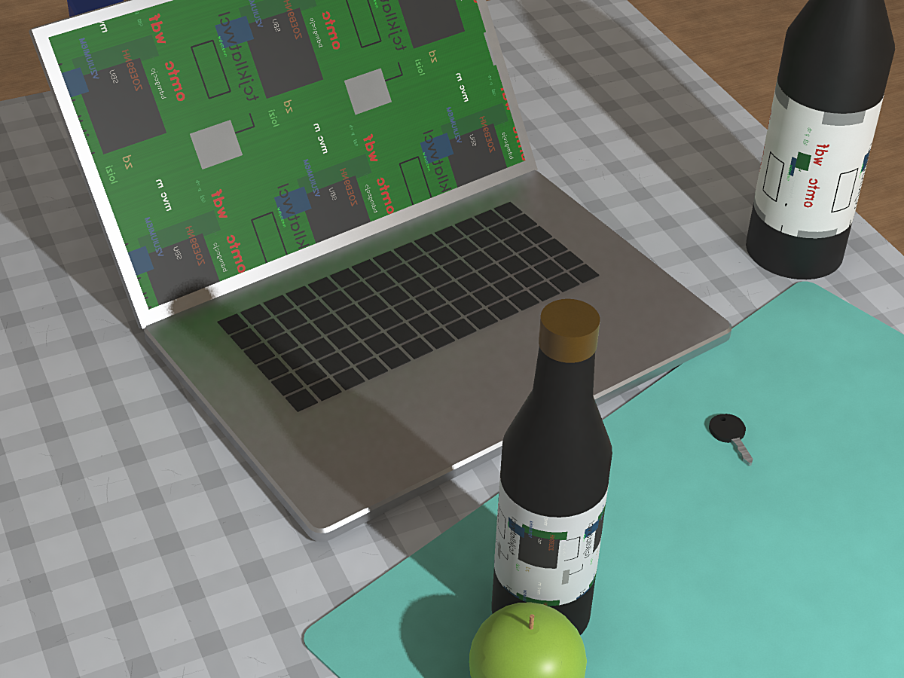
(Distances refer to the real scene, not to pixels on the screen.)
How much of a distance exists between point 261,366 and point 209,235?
0.12 meters

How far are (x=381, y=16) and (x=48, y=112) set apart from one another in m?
0.33

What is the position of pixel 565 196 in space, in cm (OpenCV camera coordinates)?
(9.1, -11.4, 121.9)

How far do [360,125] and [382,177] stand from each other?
43mm

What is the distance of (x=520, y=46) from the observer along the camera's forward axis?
141.9 centimetres

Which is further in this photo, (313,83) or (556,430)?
(313,83)

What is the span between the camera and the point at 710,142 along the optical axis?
4.286 feet

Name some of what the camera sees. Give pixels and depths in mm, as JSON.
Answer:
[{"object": "bottle", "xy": [554, 474], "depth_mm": 804}]

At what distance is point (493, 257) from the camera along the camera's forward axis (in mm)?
1156

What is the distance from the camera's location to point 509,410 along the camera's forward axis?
103.2 cm

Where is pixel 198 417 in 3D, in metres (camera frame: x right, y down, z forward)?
(-0.173, 0.054, 1.039)

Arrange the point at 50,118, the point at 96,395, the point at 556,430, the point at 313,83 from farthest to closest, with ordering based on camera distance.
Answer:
the point at 50,118 → the point at 313,83 → the point at 96,395 → the point at 556,430

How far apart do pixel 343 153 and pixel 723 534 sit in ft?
1.36

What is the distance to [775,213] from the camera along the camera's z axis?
3.747 ft

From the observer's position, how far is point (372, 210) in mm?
1173

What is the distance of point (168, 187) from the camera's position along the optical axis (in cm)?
109.2

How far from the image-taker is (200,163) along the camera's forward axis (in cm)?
110.3

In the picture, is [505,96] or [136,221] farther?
[505,96]
